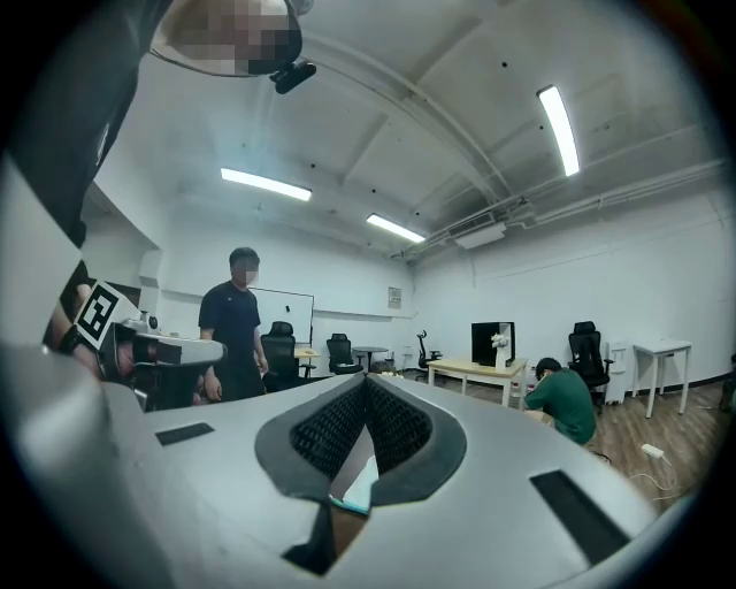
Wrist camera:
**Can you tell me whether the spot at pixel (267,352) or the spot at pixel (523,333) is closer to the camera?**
spot at pixel (267,352)

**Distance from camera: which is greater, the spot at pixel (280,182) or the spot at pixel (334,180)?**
spot at pixel (334,180)

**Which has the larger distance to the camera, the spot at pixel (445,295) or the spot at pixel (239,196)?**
spot at pixel (445,295)

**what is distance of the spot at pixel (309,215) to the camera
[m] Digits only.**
3.22

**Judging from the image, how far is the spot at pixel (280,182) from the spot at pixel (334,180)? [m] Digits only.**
1.04

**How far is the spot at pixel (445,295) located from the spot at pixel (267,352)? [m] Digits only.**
3.82

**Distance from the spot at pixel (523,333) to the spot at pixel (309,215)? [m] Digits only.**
4.56

